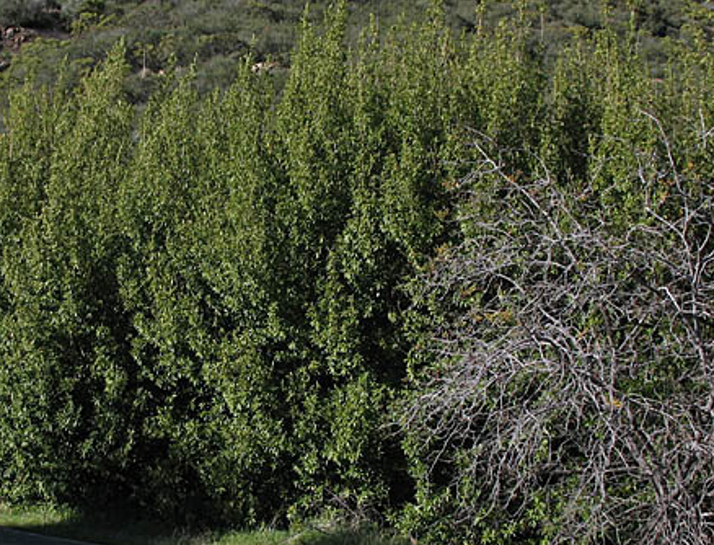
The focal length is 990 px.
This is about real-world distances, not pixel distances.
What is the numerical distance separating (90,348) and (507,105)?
7.46m

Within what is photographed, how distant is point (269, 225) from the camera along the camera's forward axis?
12.5 metres

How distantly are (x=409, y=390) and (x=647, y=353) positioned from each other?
9.35 feet

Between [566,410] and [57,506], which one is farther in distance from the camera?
[57,506]

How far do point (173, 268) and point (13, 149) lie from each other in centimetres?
693

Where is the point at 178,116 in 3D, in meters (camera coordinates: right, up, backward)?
(-2.77, 2.41, -15.23)

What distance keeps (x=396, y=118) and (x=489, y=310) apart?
118 inches

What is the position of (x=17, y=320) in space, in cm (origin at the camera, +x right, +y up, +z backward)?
(-546, -77, -1550)

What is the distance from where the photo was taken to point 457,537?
11129 millimetres

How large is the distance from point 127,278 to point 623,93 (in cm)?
735

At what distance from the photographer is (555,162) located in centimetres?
1182

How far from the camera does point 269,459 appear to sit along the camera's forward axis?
1280cm

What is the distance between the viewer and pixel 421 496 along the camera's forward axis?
439 inches

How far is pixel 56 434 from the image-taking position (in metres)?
15.2

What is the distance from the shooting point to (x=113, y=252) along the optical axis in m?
15.1

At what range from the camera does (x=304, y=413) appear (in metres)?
12.3

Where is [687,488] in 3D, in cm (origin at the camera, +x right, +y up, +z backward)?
(293, -192, -891)

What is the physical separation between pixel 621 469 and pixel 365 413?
3.40 meters

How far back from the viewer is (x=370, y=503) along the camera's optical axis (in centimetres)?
1237

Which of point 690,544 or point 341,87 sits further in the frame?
point 341,87

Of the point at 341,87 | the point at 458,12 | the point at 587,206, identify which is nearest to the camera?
the point at 587,206

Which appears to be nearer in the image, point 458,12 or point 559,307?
point 559,307

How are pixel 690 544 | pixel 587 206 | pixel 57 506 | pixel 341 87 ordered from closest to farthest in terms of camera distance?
pixel 690 544 < pixel 587 206 < pixel 341 87 < pixel 57 506
